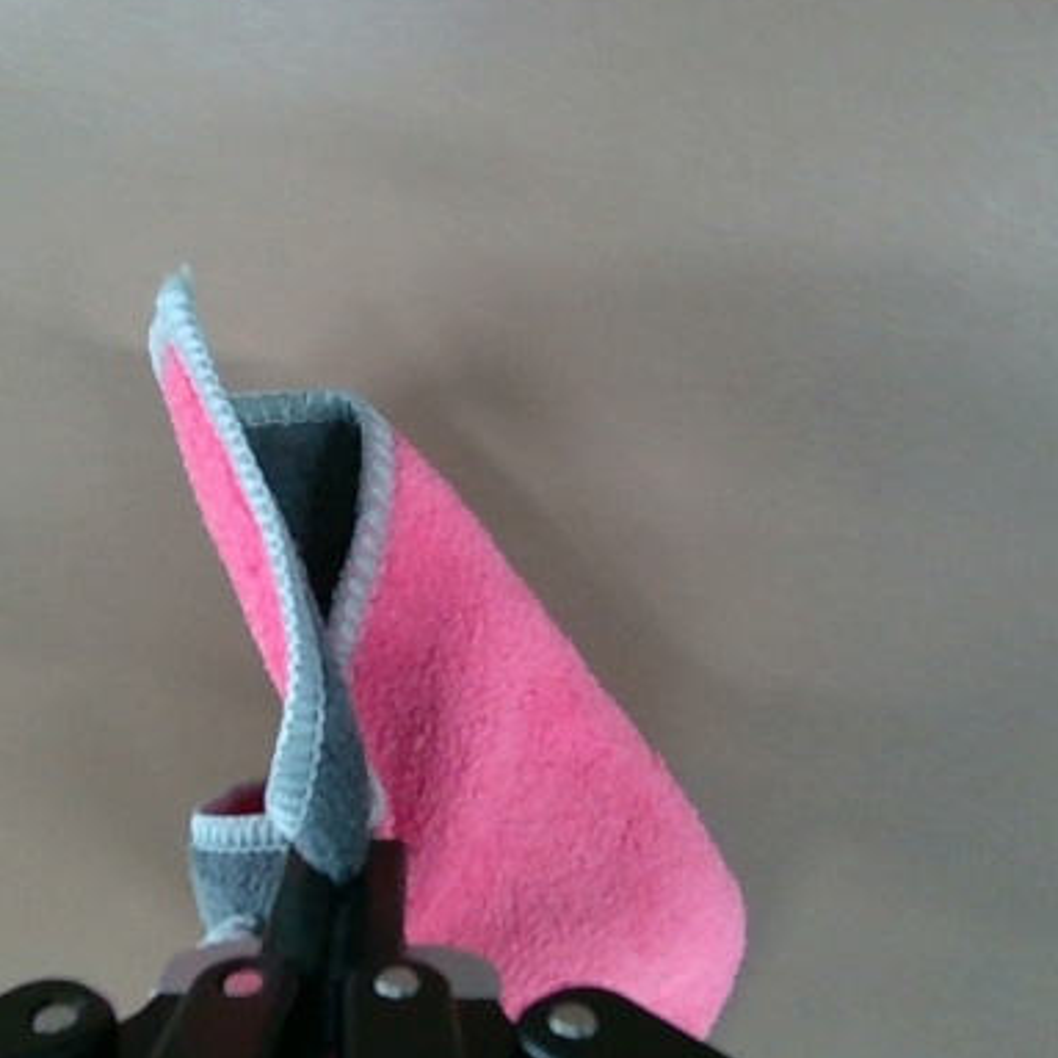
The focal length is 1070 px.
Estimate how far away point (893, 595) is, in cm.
24.2
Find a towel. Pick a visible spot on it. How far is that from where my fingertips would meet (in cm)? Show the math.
Where the fingertips would meet: pixel (353, 904), depth ~ 16.4 cm
Towel: pixel (451, 730), depth ~ 17.3 cm
Ahead = object depth - fingertip depth = 17.3 - 16.4 = 0.9 cm
Right of the fingertips ~ 1.5 cm
Down from the fingertips ~ -2.5 cm
Straight-line distance = sqrt(ahead**2 + right**2 + down**2) = sqrt(0.9**2 + 1.5**2 + (-2.5)**2) = 3.1 cm
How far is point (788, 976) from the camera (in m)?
0.277
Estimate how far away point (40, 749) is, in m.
0.269
